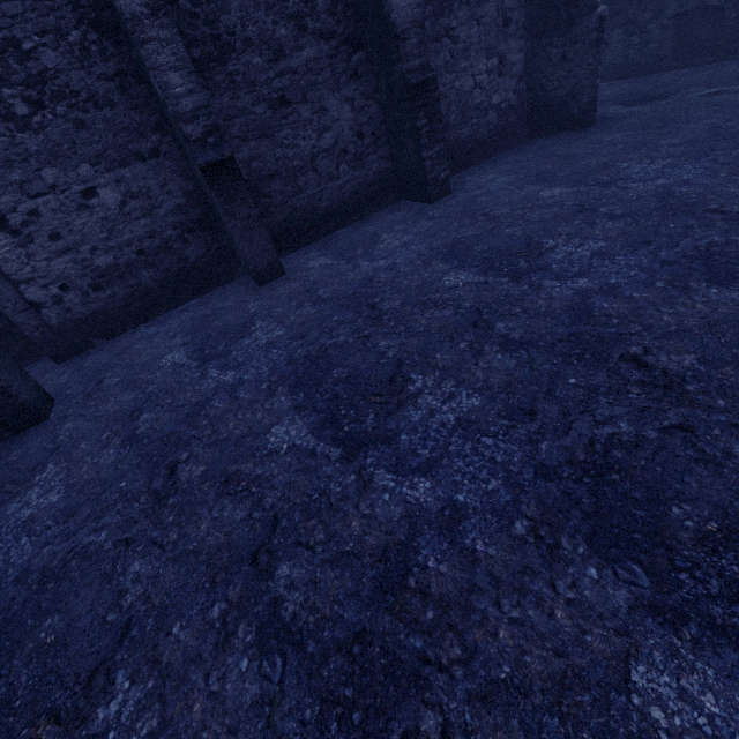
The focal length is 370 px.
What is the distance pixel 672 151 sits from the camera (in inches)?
269

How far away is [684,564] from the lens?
2119 millimetres

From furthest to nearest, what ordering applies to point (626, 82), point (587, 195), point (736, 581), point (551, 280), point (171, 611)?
point (626, 82), point (587, 195), point (551, 280), point (171, 611), point (736, 581)

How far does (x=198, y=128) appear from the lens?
5.94 metres

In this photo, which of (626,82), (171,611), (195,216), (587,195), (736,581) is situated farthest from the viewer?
(626,82)

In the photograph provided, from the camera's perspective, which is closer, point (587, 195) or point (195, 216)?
point (587, 195)

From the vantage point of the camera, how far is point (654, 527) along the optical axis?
7.55ft

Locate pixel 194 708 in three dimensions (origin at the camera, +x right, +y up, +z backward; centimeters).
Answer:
(-106, -206, -225)

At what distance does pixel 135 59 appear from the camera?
19.7ft

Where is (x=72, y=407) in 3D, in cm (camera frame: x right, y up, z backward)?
(-461, -58, -573)

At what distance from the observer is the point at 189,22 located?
6.12 metres

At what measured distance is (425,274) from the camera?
19.1 feet

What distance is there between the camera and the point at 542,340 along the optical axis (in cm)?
390

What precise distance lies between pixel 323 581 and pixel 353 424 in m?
1.47

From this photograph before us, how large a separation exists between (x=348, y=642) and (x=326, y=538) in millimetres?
716

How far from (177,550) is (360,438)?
184 centimetres

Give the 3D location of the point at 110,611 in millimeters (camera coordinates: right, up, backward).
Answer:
(-2033, -1898, -2898)

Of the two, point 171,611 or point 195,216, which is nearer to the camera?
point 171,611

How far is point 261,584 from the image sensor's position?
2.72m

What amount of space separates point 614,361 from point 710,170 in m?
5.01

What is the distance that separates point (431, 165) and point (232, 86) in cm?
412

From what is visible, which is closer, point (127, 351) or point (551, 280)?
point (551, 280)

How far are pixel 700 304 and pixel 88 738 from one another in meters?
5.96
